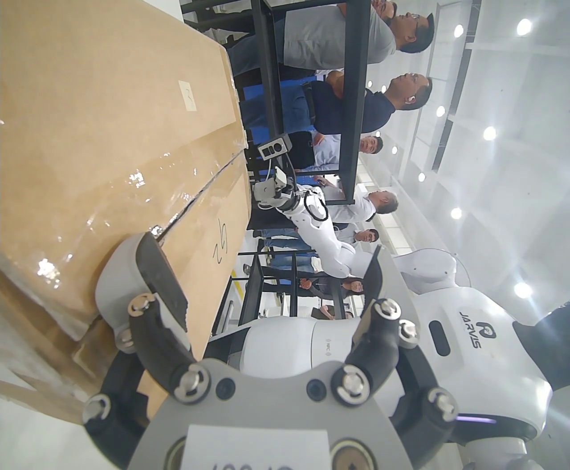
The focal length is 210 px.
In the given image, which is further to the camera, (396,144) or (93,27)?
(396,144)

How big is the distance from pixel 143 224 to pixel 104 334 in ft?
0.179

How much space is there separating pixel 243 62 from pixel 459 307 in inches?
65.18

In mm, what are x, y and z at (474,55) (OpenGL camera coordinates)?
(3680, 3336, -3429)

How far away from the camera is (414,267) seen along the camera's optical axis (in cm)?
55.6

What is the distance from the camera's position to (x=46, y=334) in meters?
0.066

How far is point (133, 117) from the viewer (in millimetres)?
108

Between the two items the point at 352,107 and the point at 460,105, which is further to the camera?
the point at 460,105

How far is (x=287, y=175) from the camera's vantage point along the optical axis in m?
0.449

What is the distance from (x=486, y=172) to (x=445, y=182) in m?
0.852

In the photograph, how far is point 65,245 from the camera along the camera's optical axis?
0.070m

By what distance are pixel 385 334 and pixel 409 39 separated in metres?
1.785

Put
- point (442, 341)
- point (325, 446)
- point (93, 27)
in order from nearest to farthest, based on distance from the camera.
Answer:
point (325, 446), point (93, 27), point (442, 341)

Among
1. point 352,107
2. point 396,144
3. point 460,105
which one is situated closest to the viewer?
point 352,107

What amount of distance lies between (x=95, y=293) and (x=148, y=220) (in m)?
0.048

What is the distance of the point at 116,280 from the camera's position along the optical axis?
8.1cm

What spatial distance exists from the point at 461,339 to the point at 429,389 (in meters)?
0.430

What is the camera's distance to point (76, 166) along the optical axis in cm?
7.7

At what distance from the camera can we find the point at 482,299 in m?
0.424

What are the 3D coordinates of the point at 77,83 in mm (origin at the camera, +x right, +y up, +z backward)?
(-75, 60, -74)

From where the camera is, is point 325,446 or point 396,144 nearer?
point 325,446

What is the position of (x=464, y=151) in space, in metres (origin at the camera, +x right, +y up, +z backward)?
(3.793, 1.735, -3.995)

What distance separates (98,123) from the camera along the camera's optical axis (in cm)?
8.7
